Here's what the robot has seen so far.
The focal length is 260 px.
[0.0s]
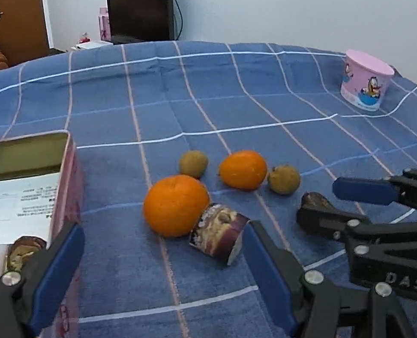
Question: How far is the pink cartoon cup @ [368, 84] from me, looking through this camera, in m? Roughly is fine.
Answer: 0.37 m

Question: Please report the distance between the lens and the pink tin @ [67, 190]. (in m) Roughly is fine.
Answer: 0.16 m

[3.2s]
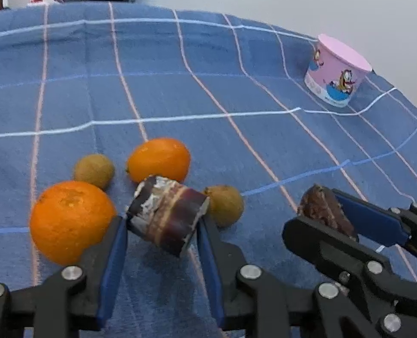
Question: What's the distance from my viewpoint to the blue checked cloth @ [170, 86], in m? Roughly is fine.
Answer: 0.27 m

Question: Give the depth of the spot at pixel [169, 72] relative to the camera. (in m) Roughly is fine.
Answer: 0.30 m

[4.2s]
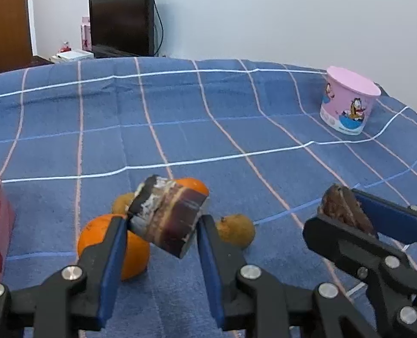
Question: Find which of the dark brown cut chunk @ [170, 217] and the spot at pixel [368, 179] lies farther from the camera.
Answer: the spot at pixel [368, 179]

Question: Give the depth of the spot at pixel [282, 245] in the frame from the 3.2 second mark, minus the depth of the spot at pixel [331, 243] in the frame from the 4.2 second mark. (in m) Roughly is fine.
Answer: 0.06 m

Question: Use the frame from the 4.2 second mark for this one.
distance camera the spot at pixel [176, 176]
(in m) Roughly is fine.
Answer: 0.25 m

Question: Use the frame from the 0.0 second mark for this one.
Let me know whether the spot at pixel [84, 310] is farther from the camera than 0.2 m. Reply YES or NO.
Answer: NO

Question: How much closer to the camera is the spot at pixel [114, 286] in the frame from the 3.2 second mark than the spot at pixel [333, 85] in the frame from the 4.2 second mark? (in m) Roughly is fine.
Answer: 0.29 m

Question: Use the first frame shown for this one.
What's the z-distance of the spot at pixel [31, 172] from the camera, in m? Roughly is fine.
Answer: 0.21 m

